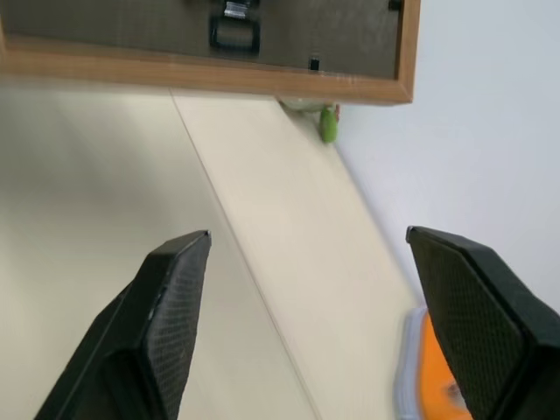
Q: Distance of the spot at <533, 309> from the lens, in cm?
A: 6.2 cm
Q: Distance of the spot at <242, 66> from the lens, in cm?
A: 14.4 cm
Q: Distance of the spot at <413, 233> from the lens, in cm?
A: 10.3 cm
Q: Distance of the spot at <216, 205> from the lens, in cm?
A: 34.2 cm
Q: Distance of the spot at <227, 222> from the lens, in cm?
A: 34.2 cm
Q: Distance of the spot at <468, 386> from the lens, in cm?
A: 7.3 cm
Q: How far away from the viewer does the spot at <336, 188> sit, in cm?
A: 55.6 cm
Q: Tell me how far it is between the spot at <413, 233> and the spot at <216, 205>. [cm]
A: 25.9 cm
